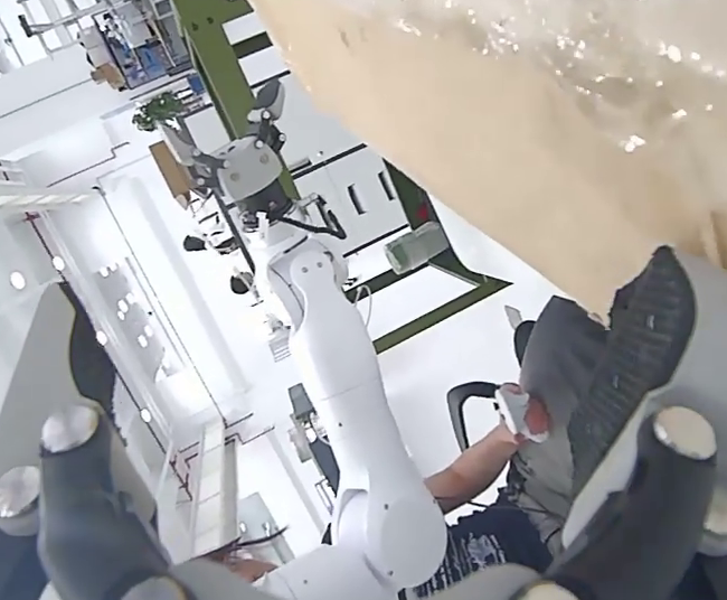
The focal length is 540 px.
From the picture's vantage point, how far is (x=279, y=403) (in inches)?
273.52

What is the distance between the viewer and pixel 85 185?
6.326 metres

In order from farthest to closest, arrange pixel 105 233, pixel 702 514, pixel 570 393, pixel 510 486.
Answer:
pixel 105 233
pixel 510 486
pixel 570 393
pixel 702 514

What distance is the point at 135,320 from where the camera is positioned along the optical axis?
265.79 inches

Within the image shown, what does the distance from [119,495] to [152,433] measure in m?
7.427

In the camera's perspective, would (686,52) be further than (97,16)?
No

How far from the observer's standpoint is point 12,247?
6.146 m

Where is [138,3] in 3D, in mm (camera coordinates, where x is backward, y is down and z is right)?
(-5221, -3076, -2386)

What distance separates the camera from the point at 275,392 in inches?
272.55

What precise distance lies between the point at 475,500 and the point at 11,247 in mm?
6818

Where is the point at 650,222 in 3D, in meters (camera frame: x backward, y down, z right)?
(-0.106, -0.016, 0.058)

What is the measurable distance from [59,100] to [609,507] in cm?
620.8

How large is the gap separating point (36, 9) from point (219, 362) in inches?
178.34

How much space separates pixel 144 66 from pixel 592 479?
655.1 centimetres

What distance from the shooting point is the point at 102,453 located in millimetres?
79

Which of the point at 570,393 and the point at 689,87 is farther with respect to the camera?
the point at 570,393

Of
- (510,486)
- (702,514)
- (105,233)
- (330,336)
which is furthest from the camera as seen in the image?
(105,233)

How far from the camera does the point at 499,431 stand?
0.915 metres

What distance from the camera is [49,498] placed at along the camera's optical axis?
0.073 metres

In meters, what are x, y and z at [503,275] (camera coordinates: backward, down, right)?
(-0.626, -0.030, 0.159)

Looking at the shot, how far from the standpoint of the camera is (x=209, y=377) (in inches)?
272.26

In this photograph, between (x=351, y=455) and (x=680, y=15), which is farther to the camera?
(x=351, y=455)

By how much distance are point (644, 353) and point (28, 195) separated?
23.231ft
